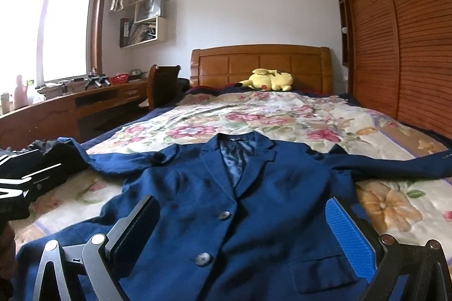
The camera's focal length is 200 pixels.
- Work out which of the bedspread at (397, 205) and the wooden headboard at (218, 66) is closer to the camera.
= bedspread
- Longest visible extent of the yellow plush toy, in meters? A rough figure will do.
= 0.4
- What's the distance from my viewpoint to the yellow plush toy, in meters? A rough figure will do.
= 1.6
